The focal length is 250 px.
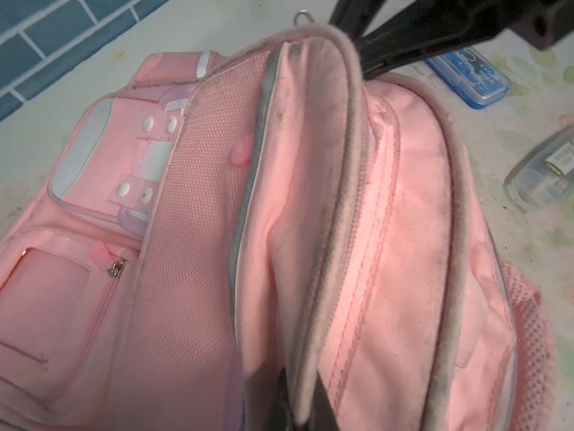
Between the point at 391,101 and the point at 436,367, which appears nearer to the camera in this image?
the point at 436,367

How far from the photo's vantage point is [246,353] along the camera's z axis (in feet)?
0.271

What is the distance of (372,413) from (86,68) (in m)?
0.528

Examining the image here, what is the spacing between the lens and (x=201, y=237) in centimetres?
13.6

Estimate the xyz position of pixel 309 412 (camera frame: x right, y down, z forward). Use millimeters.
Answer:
(6, 50, 62)

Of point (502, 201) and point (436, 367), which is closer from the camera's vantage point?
point (436, 367)

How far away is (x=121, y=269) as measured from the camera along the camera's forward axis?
195 millimetres

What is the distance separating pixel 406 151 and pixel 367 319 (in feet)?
0.203

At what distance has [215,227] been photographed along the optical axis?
131mm

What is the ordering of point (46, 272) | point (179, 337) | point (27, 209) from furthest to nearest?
point (27, 209) → point (46, 272) → point (179, 337)

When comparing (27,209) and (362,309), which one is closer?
(362,309)

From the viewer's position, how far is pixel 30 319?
0.189 meters

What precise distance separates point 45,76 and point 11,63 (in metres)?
0.035

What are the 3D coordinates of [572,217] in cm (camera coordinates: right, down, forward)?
(29.3, 0.1, 24.0)

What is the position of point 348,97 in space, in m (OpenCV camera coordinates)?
(0.020, -0.035, 0.081)

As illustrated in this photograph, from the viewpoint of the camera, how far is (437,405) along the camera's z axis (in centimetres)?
7.2

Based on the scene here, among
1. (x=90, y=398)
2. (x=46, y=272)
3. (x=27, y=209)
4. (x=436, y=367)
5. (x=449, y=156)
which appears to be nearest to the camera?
(x=436, y=367)

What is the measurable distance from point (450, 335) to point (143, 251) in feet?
0.582

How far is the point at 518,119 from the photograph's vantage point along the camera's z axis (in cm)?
29.4

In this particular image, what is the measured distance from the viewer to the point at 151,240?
15.9cm

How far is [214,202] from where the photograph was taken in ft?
0.448

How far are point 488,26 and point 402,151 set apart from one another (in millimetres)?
53

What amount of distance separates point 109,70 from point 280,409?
48.5 cm
